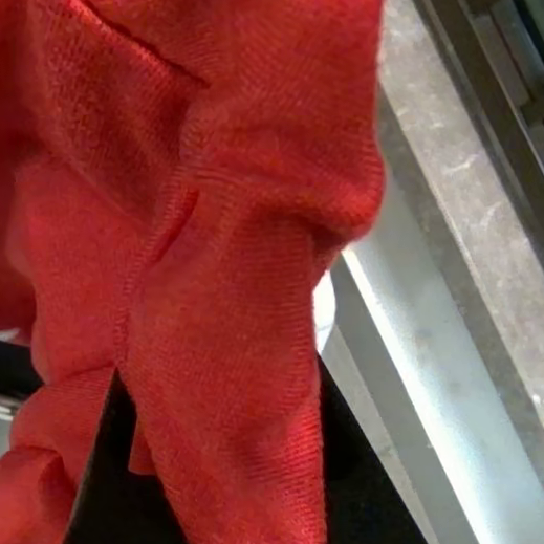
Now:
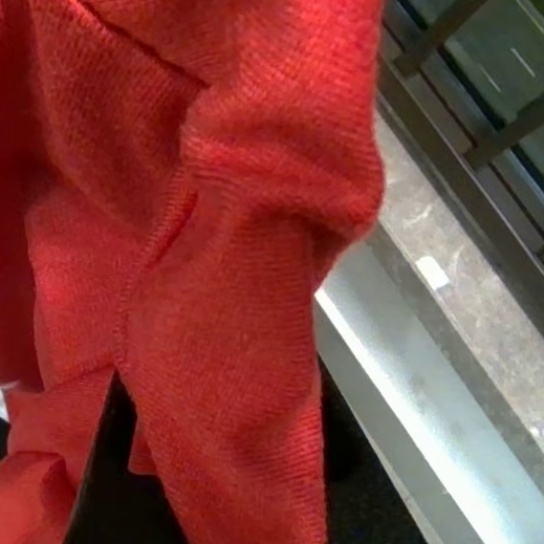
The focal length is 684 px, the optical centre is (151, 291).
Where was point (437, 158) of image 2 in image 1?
[489, 109]
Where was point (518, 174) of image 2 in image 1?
out of view
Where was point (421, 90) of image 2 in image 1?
[488, 33]
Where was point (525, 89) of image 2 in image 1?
out of view
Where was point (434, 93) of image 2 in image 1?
[499, 39]
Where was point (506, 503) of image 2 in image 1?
[488, 464]
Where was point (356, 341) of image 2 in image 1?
[367, 286]
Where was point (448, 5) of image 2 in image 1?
out of view
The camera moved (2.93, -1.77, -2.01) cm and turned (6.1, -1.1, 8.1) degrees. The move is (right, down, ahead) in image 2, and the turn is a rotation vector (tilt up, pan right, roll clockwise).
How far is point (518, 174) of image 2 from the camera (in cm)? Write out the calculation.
In image 1: out of view, so can't triangulate
Estimated depth ≈ 67.9 cm
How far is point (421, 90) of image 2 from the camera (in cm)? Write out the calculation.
In image 1: (488, 33)
Lens distortion: small
With the camera's turn undone = (488, 33) rotated by (-6.1, 1.1, -8.1) degrees = (458, 67)
Parallax in x = 458 - 421 = 37 px
Pixels from centre = 458 - 151 = 307 px
Depth = (focal length × move right - pixels from centre × move ahead) / parallax = (684 × 2.93 - 307 × (-2.01)) / 37 = (2004.12 - (-617.07)) / 37 = 2621.19 / 37 = 70.8 cm
